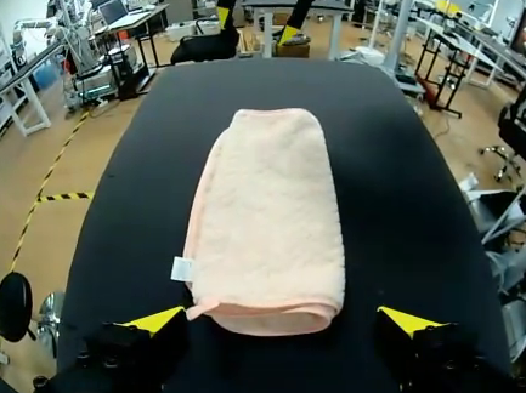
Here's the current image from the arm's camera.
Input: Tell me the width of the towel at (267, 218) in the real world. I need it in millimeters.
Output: 196 millimetres.
